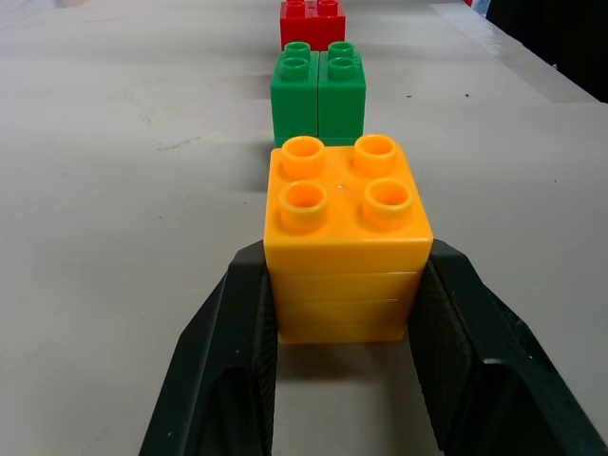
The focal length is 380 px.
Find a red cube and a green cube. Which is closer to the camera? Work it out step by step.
Red cube: pixel (315, 23), depth ≈ 17.4 cm
Green cube: pixel (294, 85), depth ≈ 12.2 cm
Depths: 12.2 < 17.4
Answer: green cube
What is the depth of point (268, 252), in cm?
7.3
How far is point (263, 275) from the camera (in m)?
0.08
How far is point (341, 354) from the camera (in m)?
0.09
